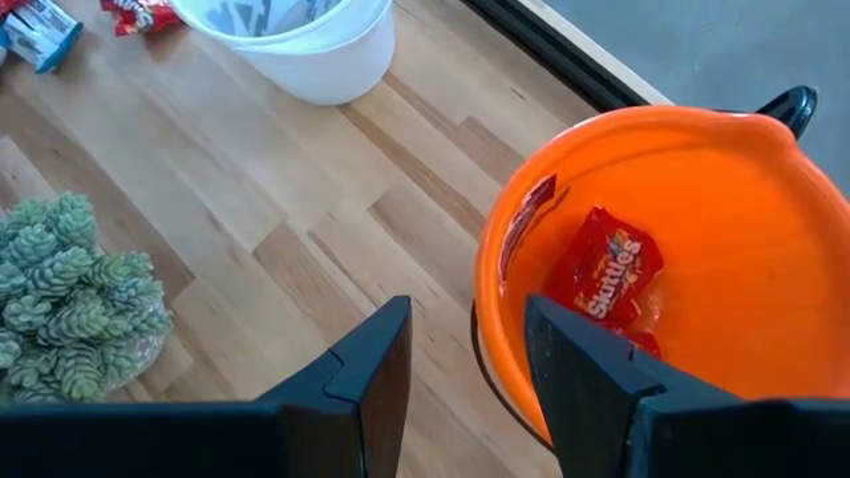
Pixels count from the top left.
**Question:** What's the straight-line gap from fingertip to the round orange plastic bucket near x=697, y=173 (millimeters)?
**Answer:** The round orange plastic bucket near x=697, y=173 is located 175 millimeters from the end effector's fingertips.

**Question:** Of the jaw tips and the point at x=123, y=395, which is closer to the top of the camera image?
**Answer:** The jaw tips are nearer the top of the camera image than the point at x=123, y=395.

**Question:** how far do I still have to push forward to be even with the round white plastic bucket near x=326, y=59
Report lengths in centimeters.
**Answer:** The forward offset of the round white plastic bucket near x=326, y=59 from the gripper's fingertips along the gripper's pointing direction is 20.0 centimeters.

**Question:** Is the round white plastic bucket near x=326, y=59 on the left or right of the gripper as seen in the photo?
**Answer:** Horizontally, the round white plastic bucket near x=326, y=59 is offset from the gripper to the left.

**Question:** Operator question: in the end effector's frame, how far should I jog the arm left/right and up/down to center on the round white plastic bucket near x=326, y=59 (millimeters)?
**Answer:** The alignment correction needed for the round white plastic bucket near x=326, y=59 in gripper coordinates is 80 millimeters to the left and 67 millimeters up.

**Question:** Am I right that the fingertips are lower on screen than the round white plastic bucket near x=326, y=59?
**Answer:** Yes.

